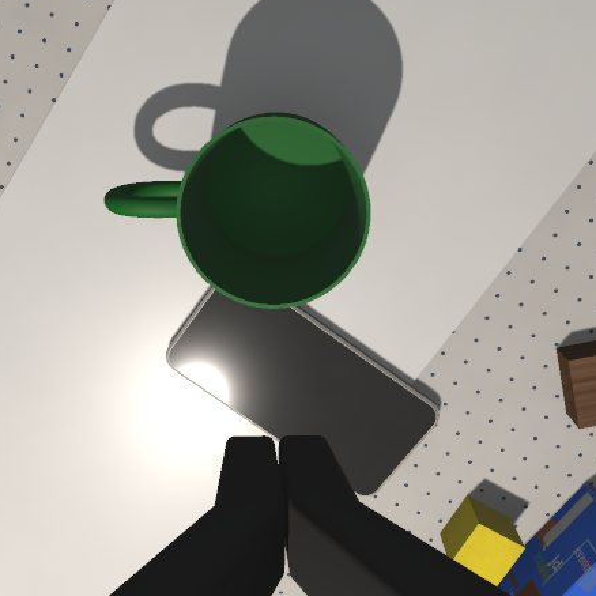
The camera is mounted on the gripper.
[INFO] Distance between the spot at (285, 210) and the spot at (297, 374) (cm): 9.5 centimeters
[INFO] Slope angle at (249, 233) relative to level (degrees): 0 degrees
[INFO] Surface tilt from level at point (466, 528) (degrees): 89 degrees
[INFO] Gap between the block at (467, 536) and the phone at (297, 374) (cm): 4.7 centimeters
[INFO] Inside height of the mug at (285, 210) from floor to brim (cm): 9.0 centimeters
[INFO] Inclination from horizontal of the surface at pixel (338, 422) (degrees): 0 degrees
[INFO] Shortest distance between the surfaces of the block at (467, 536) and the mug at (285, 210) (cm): 17.8 centimeters
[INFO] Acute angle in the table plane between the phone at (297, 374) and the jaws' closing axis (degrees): 35 degrees
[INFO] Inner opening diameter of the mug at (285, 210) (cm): 8.1 centimeters
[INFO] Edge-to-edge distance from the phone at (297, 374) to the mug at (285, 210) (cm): 0.9 centimeters
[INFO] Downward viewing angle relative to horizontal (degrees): 74 degrees
